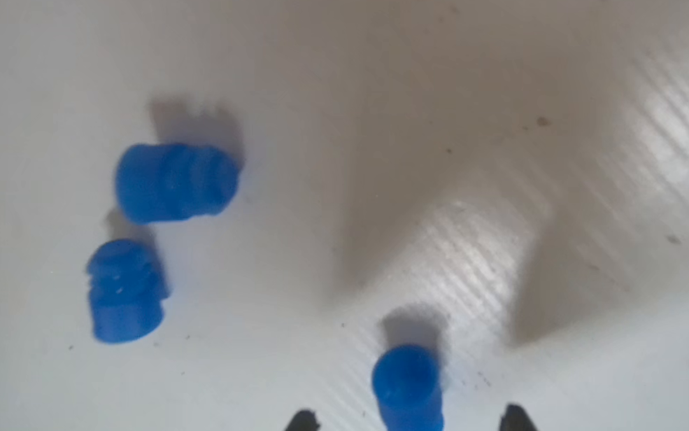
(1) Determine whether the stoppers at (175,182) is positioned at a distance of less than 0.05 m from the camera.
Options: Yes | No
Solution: No
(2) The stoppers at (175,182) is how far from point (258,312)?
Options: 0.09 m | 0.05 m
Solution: 0.05 m
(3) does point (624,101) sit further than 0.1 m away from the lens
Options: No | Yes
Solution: No
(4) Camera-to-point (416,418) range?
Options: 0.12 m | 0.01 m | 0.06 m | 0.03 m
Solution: 0.12 m
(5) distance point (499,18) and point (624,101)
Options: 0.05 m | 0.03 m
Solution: 0.03 m
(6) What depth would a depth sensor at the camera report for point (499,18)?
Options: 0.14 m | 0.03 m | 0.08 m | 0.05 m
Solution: 0.08 m
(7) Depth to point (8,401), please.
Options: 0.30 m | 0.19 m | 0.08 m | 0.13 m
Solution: 0.19 m
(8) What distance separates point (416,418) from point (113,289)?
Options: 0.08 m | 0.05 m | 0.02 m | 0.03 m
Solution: 0.08 m
